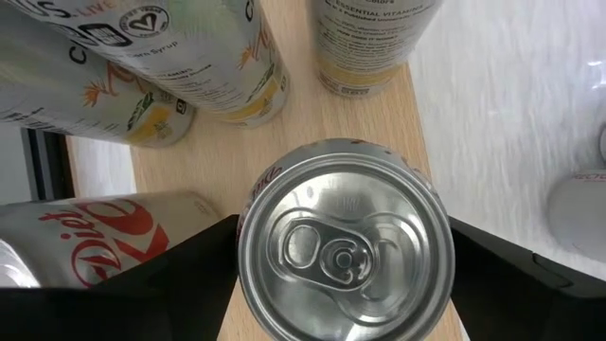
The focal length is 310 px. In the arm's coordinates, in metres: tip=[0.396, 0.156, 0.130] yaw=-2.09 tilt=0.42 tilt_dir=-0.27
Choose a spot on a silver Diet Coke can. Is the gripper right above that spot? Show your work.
Silver Diet Coke can: pixel (74, 241)
Going straight down, the gripper lands at: (334, 226)
Gap right in the image ≈ -0.081 m
Gap up in the image ≈ -0.003 m
Image right, in the arm's axes = (cos(yaw), sin(yaw)) = (cos(-2.09), sin(-2.09)) = (-0.496, -0.868)
Image up, in the arm's axes = (-sin(yaw), cos(yaw)) = (0.868, -0.496)
Move = gap right * image right + gap up * image up = -0.081 * (-0.496, -0.868) + (-0.003) * (0.868, -0.496) = (0.038, 0.072) m
Goal = tip + move = (0.396, 0.156) + (0.038, 0.072) = (0.434, 0.228) m
Length of the move = sqrt(0.038^2 + 0.072^2) = 0.081 m
Lined up (within 0.02 m)? 0.081 >= 0.02, so no
